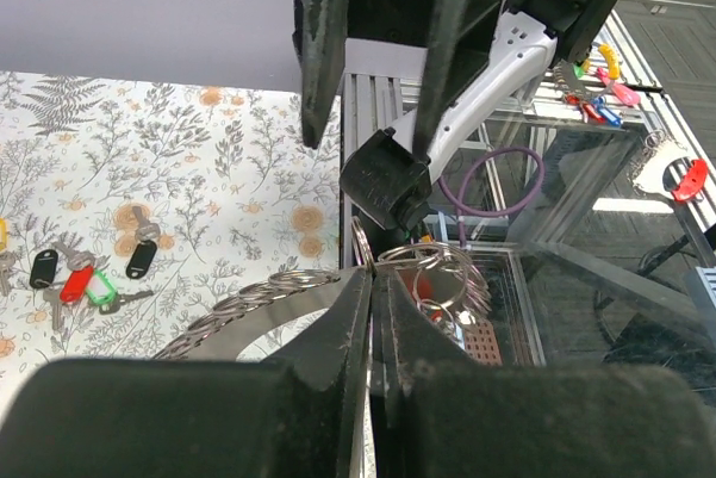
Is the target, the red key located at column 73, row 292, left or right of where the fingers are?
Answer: left
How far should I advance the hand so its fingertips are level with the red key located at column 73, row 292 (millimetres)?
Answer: 163 millimetres
